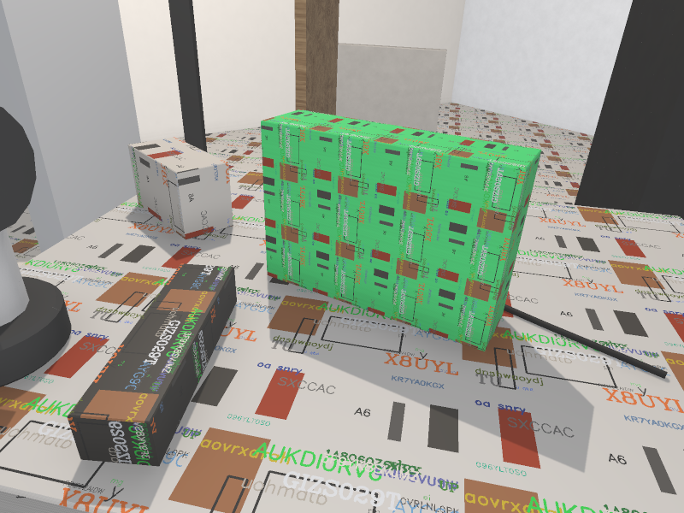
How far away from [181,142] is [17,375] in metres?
0.35

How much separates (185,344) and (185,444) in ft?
0.21

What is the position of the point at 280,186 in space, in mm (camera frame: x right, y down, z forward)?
(-54, -61, 425)

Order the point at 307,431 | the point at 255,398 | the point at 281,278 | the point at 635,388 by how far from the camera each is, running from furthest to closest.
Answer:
1. the point at 281,278
2. the point at 635,388
3. the point at 255,398
4. the point at 307,431

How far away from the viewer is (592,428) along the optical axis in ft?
1.06

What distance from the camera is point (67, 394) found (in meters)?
0.33

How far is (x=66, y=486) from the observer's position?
271mm

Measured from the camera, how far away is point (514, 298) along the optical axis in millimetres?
460

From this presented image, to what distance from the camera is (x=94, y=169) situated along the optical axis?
1.77 meters

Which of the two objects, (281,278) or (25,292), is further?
(281,278)

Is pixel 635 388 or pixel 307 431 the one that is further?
pixel 635 388

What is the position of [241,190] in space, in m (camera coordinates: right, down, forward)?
(-0.142, -0.094, 0.683)

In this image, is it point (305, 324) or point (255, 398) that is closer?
point (255, 398)

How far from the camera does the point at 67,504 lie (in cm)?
26.3

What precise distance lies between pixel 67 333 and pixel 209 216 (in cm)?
21.3

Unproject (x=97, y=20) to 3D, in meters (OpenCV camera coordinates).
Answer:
(-0.854, -0.824, 1.691)

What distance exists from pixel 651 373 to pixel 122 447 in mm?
377

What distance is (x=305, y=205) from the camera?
42.0cm

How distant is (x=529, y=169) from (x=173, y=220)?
387mm

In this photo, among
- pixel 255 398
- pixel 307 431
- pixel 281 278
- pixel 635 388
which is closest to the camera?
pixel 307 431

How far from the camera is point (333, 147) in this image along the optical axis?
382mm

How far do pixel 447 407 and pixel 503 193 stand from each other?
0.15m

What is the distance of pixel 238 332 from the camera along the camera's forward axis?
39.9cm
